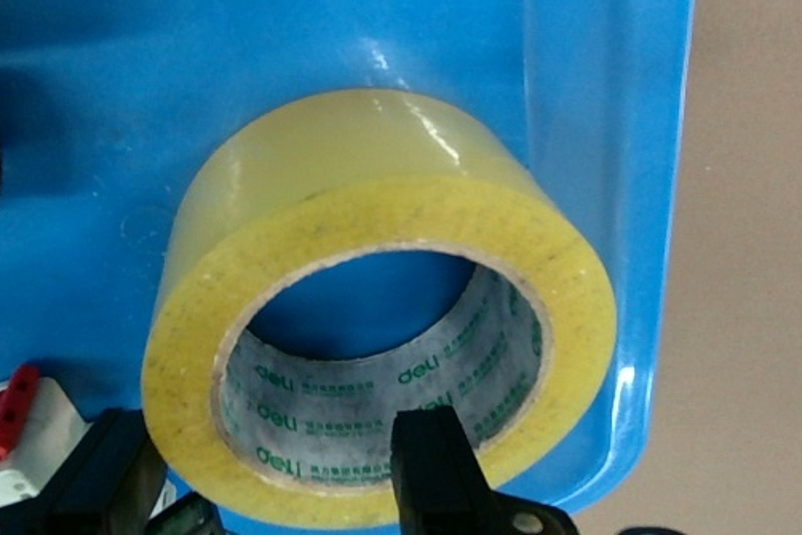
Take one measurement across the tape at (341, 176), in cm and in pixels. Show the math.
Real span ~ 11.2 cm
Edges: (341, 527), (433, 99)
Apparent span = sqrt((433 - 341)**2 + (527 - 99)**2) = 438 px
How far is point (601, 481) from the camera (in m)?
0.203
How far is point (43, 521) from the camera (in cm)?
11.6
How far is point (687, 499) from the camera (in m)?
0.257
